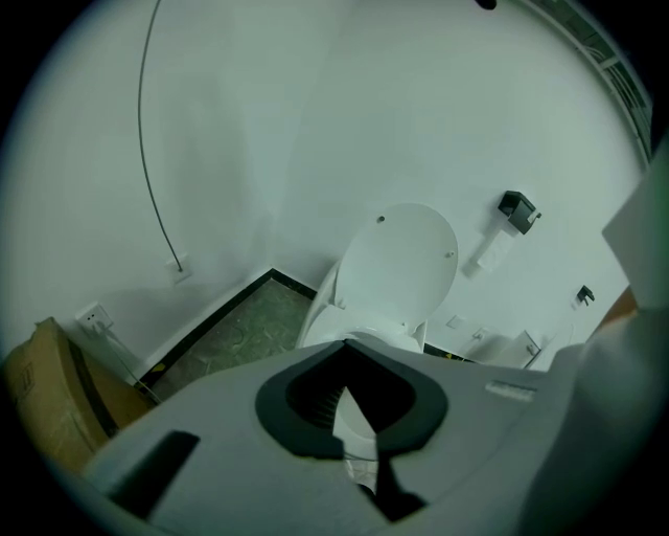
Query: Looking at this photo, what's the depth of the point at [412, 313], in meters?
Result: 0.508 m.
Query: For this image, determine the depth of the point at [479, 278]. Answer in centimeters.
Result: 67.2 cm.
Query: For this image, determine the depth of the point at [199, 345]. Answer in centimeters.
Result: 56.7 cm.
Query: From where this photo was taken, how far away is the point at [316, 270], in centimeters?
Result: 96.6 cm.
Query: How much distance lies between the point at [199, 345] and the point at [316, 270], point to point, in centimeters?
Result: 75.4 cm.
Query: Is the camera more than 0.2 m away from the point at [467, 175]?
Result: Yes.
